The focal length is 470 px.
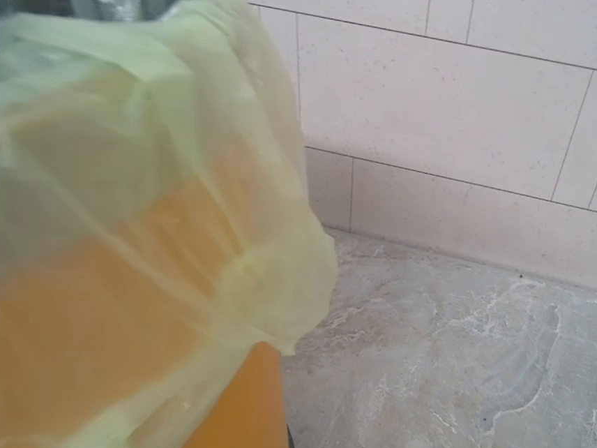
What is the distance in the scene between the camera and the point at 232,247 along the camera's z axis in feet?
0.453

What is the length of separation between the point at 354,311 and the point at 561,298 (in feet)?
0.711

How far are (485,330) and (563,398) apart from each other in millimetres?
90

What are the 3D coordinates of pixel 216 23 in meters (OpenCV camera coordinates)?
(-0.019, -0.048, 0.136)

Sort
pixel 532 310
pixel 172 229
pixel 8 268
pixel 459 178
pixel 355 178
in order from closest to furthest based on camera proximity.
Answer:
pixel 8 268 → pixel 172 229 → pixel 532 310 → pixel 459 178 → pixel 355 178

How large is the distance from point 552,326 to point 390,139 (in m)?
0.241

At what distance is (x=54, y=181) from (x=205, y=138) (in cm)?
3.3

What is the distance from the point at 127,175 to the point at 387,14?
380 millimetres

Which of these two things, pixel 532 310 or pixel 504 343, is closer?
pixel 504 343

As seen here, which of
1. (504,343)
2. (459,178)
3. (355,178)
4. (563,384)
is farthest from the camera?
(355,178)

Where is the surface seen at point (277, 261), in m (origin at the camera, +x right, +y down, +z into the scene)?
(-0.005, 0.012, 0.152)

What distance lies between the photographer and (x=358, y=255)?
0.515 m

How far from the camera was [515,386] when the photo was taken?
357 mm

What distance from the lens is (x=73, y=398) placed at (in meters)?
0.117

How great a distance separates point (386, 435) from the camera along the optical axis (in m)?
0.336

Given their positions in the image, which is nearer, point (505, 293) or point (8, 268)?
point (8, 268)

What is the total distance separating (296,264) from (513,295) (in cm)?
36.2

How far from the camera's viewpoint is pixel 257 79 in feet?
0.479

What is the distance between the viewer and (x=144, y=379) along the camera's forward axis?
128 millimetres

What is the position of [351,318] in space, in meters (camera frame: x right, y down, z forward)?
(0.051, 0.084, 0.436)

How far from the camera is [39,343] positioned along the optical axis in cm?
10.9

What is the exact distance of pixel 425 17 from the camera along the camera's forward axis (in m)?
0.421
